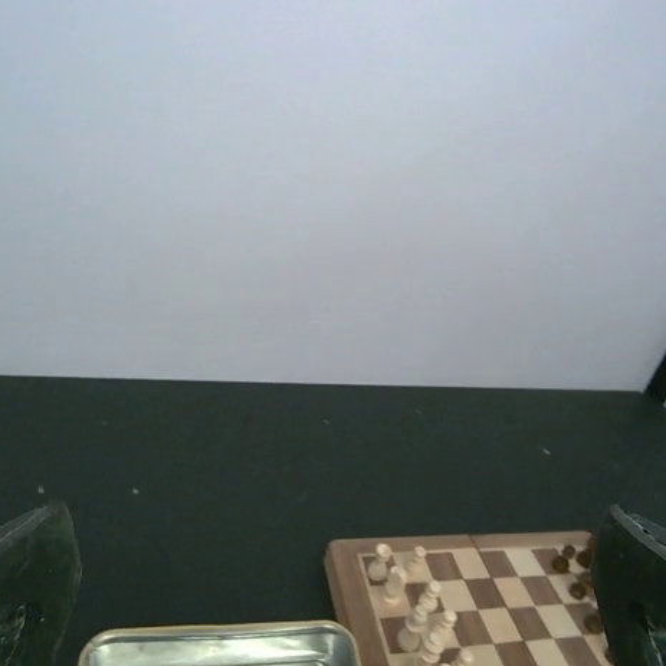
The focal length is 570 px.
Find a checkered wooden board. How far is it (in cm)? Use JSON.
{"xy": [528, 639], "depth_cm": 46.2}
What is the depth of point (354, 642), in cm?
39.5
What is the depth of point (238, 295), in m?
0.721
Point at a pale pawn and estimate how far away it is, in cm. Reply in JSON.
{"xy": [379, 567], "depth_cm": 48.3}
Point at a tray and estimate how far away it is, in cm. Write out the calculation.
Location: (311, 655)
Edge pixels: (81, 655), (356, 655)
Span in the image = 356 - 81 = 275 px
Real span ~ 18.3 cm
Distance = focal length * real span / span in the image = 570 * 18.3 / 275 = 37.9 cm
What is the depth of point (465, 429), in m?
0.755
